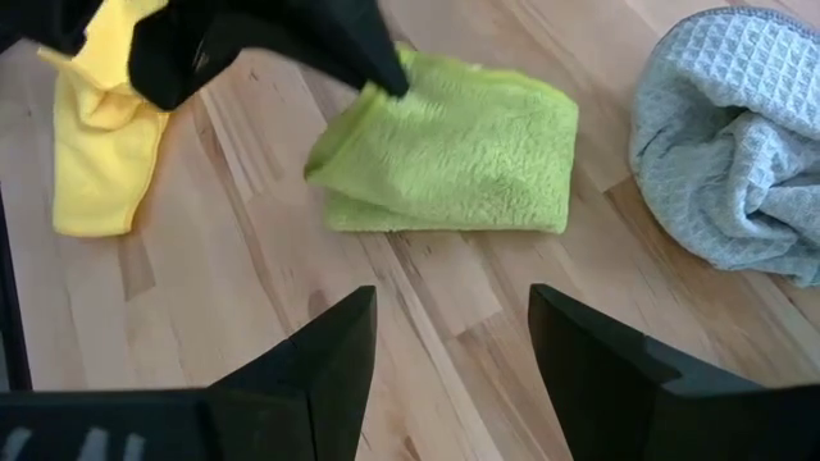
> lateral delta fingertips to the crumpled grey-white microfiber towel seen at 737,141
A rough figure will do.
Right by 14cm
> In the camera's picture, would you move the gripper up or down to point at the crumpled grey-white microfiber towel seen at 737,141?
Up
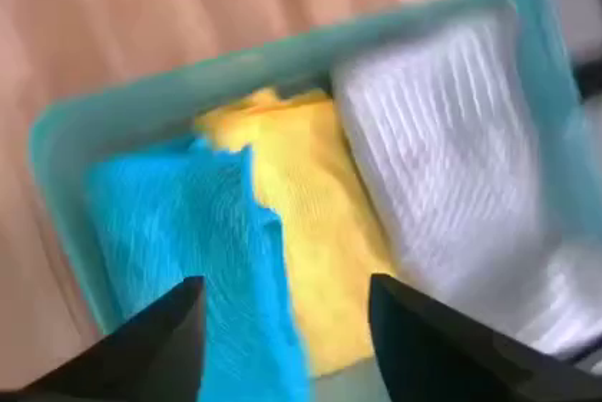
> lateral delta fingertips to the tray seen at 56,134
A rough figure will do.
Left by 11cm
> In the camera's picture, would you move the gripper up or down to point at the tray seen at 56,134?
Up
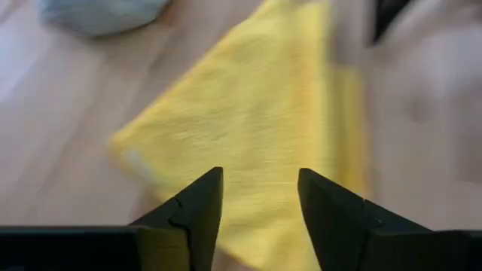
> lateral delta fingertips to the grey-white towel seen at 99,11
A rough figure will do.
Left by 14cm
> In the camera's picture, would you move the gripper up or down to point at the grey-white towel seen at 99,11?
Up
